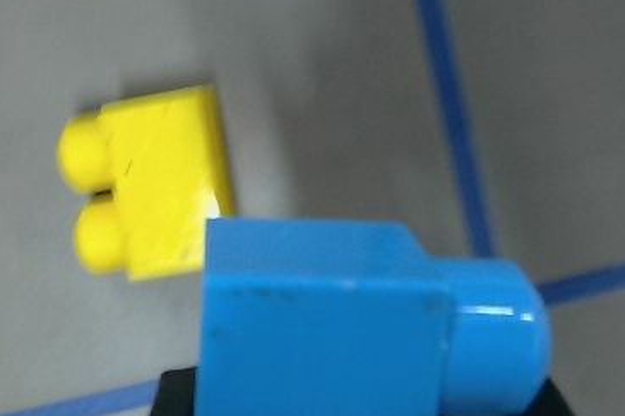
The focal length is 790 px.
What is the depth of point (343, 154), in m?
0.315
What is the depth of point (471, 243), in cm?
31.6
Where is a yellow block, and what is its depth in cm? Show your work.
Position in the image: (151, 151)
Edge pixels: (132, 100), (163, 277)
Span in pixels = √((163 - 132)² + (277 - 100)²) = 180 px
Actual span ≈ 6.5 cm
Distance from the camera = focal length · actual span / span in pixels = 790 · 6.5 / 180 = 28.5 cm
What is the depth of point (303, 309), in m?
0.116
